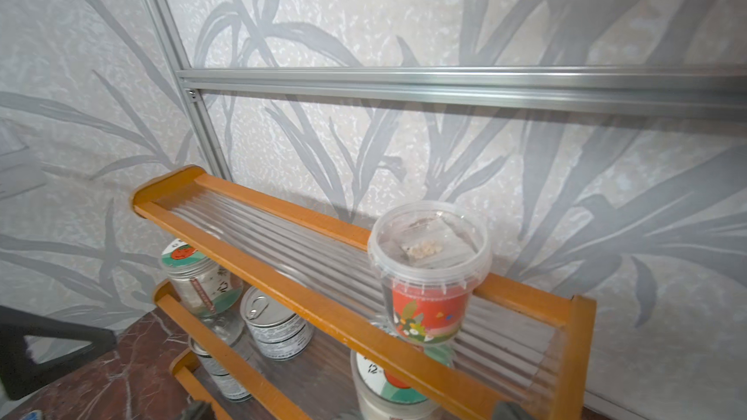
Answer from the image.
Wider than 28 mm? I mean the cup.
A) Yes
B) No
A) Yes
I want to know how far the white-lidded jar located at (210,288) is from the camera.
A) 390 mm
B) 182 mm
A) 390 mm
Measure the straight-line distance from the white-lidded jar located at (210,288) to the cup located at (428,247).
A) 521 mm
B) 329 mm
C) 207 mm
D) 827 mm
B) 329 mm
